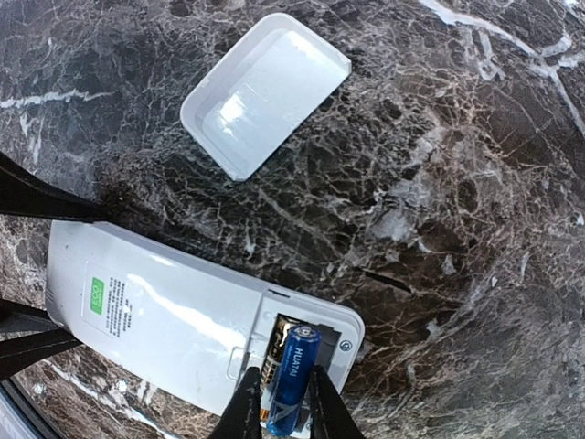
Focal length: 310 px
From the fingertips, the distance to the blue battery comes to 1.7 cm.
